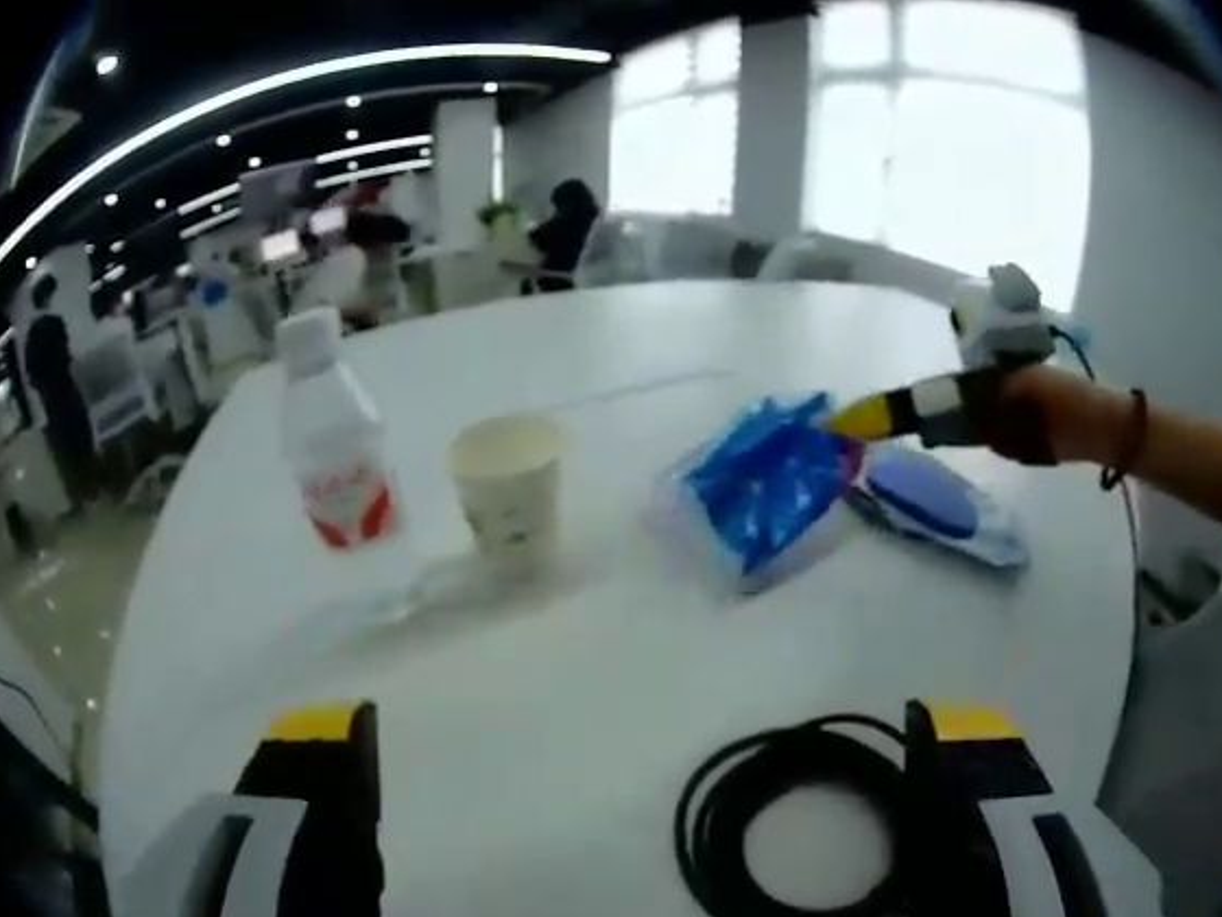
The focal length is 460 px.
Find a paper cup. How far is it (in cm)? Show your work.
Location: (505, 457)
Endpoints: (497, 570), (508, 415)
Apparent size = √((508 - 497)² + (570 - 415)²) = 155 px
Physical size ≈ 9.4 cm
Depth = focal length · physical size / apparent size = 460 · 9.4 / 155 = 27.9 cm
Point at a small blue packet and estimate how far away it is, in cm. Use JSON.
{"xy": [773, 472], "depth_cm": 28.7}
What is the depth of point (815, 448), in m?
0.29
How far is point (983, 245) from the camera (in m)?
1.53
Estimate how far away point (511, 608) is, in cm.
25.8
